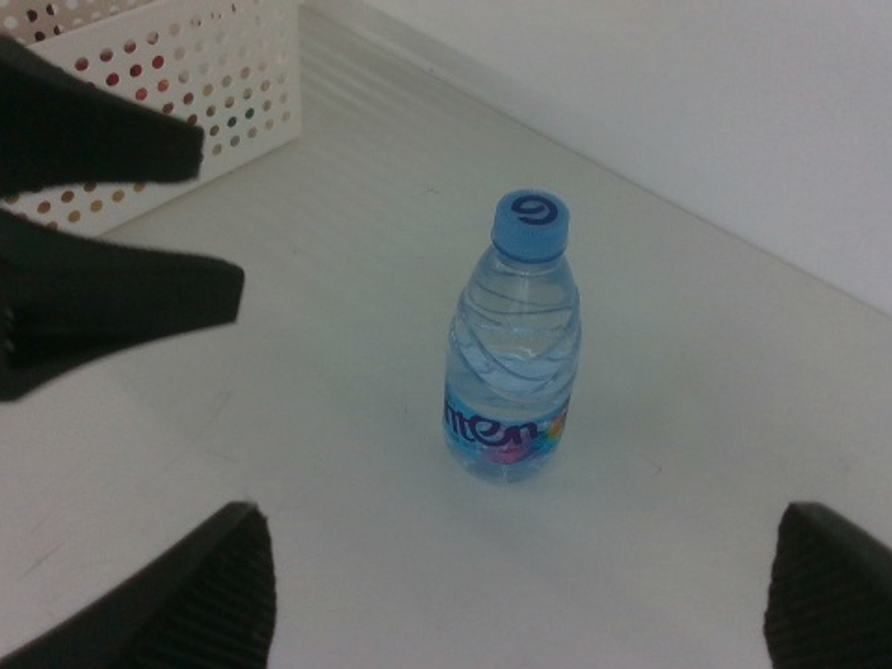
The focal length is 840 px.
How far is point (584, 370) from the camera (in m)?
0.51
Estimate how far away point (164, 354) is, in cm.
49.9
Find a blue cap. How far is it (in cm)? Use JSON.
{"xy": [530, 229], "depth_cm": 33.0}
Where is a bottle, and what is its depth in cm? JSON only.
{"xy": [513, 327], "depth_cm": 35.9}
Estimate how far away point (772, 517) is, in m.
0.45
